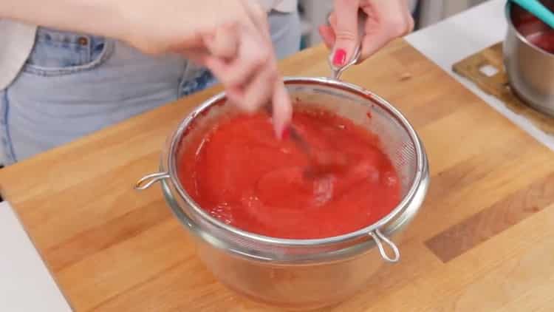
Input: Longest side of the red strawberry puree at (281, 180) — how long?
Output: roughly 173 millimetres
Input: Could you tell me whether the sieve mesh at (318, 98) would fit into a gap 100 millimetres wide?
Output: no
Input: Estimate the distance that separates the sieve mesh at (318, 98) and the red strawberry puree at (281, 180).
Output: roughly 119 millimetres
